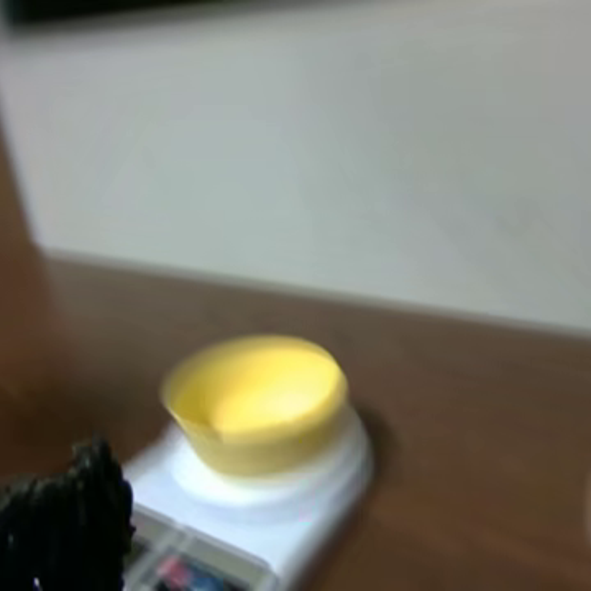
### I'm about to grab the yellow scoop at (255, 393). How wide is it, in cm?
about 11 centimeters

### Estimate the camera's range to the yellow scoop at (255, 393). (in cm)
about 42 centimeters

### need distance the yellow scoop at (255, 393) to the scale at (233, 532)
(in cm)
about 11 centimeters

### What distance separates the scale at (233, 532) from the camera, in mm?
about 331 millimeters

